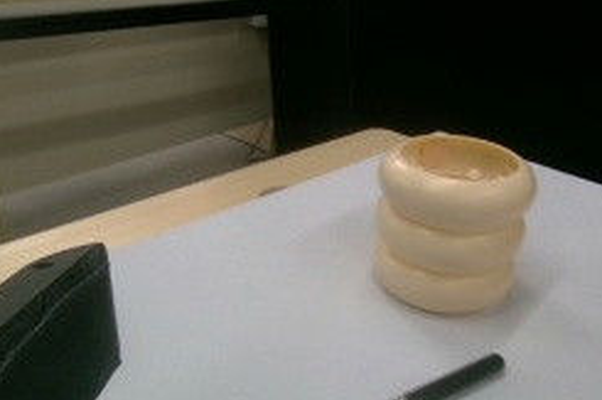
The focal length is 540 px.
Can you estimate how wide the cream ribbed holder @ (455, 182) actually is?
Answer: 9.4 cm, roughly.
